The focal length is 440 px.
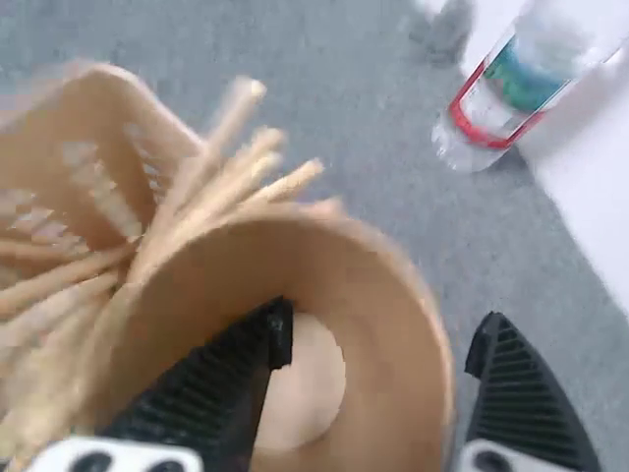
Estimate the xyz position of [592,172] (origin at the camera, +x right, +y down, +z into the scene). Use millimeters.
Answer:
(219, -52, 364)

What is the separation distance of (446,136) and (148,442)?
344mm

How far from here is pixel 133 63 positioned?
0.335 meters

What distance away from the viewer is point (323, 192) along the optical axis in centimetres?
33.4

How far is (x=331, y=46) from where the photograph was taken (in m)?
0.401

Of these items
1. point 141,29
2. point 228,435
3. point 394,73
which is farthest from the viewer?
point 394,73

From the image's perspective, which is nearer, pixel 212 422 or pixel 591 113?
pixel 212 422

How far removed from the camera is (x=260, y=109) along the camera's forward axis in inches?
13.83

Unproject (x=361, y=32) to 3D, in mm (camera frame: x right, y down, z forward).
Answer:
(35, -192, 419)

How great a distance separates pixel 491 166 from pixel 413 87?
0.102 metres

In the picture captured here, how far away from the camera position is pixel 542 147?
1.298 feet

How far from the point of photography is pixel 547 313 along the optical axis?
0.346m

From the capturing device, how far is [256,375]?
4.01 inches

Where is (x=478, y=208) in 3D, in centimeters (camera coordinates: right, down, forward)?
(12.9, -2.3, 37.0)

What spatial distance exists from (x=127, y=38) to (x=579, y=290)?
412mm

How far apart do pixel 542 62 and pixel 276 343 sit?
26.4cm

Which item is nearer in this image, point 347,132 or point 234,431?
point 234,431

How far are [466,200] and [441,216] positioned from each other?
32 millimetres

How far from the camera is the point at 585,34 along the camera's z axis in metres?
0.267

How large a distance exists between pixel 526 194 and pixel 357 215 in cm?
16.7

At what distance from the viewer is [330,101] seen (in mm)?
374

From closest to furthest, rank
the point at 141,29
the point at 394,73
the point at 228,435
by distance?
the point at 228,435
the point at 141,29
the point at 394,73

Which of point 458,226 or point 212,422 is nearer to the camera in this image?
point 212,422
